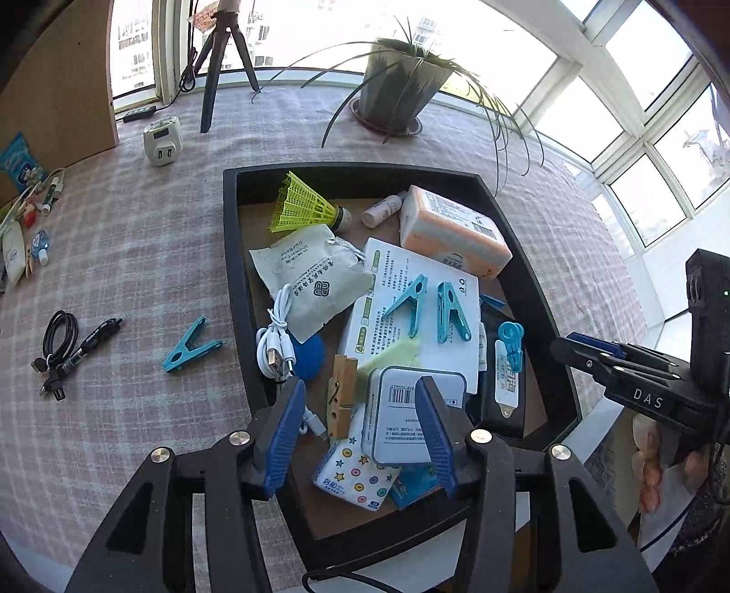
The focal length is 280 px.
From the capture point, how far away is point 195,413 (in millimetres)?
178

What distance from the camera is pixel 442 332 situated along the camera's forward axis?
0.714 feet

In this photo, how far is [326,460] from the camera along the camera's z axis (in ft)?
0.580

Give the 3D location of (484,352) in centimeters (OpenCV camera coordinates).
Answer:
(11.5, 4.1, 24.0)

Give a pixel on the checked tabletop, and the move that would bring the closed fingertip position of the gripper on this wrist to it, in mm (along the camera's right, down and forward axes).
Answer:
(136, 237), offset (-225, -106, 78)

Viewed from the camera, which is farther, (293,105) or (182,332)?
(293,105)

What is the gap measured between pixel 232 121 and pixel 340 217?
24.9 cm

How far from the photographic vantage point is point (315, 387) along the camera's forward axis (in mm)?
211

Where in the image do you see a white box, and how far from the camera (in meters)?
(395, 272), 0.231 meters

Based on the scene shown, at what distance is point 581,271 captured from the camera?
16.13 inches

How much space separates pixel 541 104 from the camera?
485mm

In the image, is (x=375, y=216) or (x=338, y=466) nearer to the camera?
(x=338, y=466)

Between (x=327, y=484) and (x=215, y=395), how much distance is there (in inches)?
4.19

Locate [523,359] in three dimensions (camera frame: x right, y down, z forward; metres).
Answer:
(0.176, 0.055, 0.264)

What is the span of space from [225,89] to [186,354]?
0.451m

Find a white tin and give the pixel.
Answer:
(410,410)

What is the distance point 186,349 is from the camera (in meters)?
0.184

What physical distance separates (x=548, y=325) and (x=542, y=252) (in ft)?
0.594

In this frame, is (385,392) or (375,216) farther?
(375,216)

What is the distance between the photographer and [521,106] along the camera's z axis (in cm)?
53.4
